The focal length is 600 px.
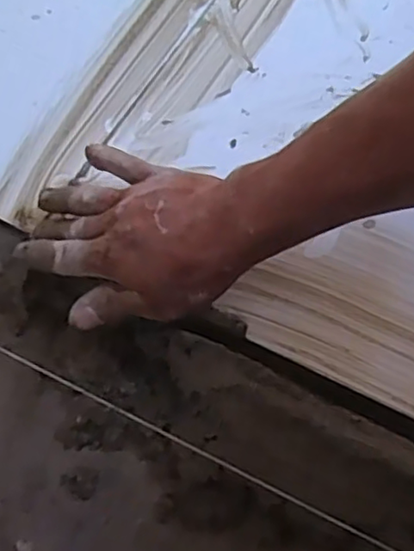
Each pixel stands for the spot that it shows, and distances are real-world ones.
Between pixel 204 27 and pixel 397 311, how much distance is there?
0.972 ft

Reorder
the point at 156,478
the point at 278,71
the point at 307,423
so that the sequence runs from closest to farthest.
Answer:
the point at 307,423
the point at 156,478
the point at 278,71

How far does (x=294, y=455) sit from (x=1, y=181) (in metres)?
0.288

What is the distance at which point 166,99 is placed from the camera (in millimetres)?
488

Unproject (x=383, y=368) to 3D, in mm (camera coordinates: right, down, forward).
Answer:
(112, 56, 387)

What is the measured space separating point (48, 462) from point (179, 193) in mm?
197

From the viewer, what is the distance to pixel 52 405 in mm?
462

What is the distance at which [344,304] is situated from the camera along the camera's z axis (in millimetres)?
404

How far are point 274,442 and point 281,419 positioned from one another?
0.046ft

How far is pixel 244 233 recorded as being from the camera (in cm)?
33.6

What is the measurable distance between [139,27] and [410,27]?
0.240 m

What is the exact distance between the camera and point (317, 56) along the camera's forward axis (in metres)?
0.477

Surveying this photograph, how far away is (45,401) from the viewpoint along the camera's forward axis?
0.463 meters

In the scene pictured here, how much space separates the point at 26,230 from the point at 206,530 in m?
0.231

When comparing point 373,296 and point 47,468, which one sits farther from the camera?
point 47,468

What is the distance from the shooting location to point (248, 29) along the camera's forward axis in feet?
1.642

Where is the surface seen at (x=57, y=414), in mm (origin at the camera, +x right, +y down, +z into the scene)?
(-94, 86, 459)

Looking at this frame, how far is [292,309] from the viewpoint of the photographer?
16.13 inches

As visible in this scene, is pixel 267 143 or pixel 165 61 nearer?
pixel 267 143

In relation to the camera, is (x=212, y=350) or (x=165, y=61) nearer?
(x=212, y=350)

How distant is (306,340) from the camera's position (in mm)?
402

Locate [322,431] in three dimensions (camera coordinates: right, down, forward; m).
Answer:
(0.069, 0.088, 0.374)

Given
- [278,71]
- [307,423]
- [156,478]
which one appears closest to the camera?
[307,423]
